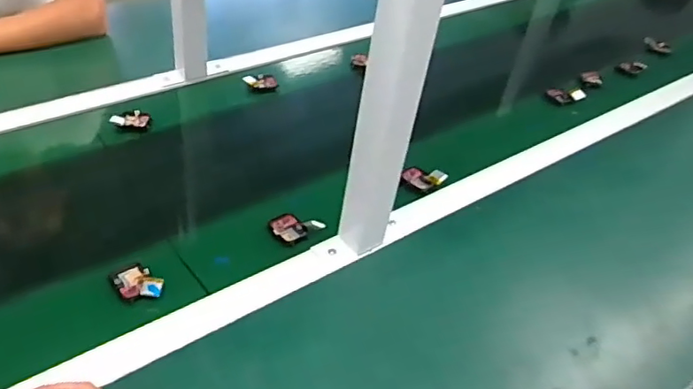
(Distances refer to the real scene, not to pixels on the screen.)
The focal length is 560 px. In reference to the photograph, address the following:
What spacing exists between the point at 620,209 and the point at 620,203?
11 millimetres

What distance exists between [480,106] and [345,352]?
1.337 m

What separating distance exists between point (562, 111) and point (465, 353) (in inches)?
20.97

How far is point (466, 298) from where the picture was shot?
26.41 inches

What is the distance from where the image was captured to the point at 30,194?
1.162 metres

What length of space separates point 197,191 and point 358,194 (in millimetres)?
505

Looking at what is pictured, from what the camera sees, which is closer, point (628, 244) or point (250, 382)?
point (250, 382)

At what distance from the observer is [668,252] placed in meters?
0.753

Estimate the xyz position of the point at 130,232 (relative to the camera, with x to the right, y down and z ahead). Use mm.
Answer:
(-500, 88, 1263)

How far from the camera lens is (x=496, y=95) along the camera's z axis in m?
1.697

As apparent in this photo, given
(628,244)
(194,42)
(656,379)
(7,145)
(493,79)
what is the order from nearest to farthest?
(656,379) → (628,244) → (194,42) → (7,145) → (493,79)

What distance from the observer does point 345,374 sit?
0.550 m

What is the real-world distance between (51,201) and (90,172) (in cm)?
10.2

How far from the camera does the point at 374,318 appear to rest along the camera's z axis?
2.070 ft

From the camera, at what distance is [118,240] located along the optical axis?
125.4 cm

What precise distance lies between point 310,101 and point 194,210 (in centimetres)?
33.9

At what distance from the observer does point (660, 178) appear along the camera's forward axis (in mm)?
849

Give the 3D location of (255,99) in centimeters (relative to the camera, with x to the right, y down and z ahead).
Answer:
(-15.0, -15.4, 90.1)

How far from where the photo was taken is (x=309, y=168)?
0.965m

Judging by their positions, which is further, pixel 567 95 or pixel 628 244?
pixel 567 95

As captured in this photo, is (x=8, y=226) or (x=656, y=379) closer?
(x=656, y=379)

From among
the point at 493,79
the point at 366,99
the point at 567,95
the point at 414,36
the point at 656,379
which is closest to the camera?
the point at 414,36

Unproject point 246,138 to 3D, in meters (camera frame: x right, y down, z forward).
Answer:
(-0.174, -0.097, 0.953)
